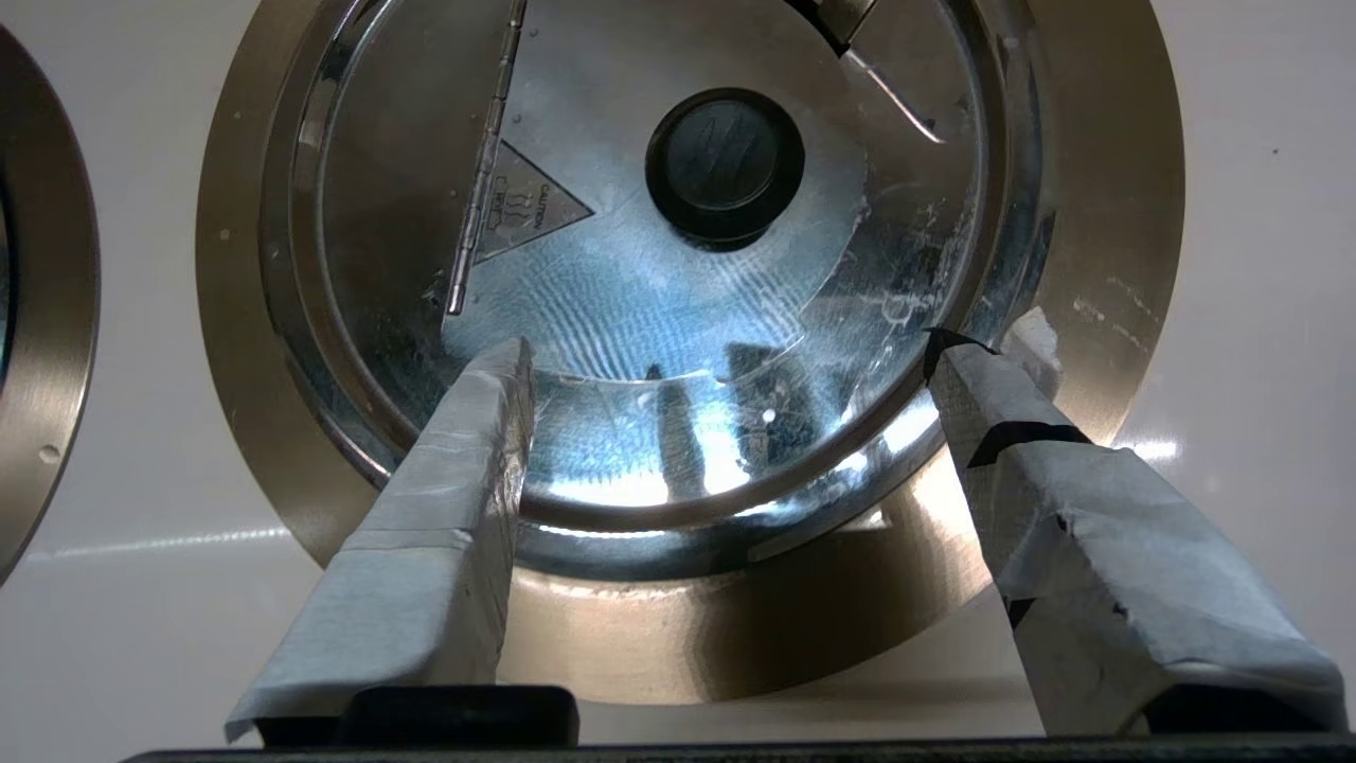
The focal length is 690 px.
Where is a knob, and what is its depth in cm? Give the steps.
Location: (725, 164)
Endpoints: (669, 223), (778, 105)
Apparent size = sqrt((778 - 669)^2 + (223 - 105)^2) = 161 px
True size: about 4.4 cm
Distance from the camera = focal length * true size / apparent size = 690 * 4.4 / 161 = 18.9 cm
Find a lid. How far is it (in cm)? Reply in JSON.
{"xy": [636, 286], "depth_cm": 20.3}
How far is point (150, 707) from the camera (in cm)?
21.3
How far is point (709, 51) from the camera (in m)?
0.206
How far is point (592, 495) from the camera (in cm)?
19.7
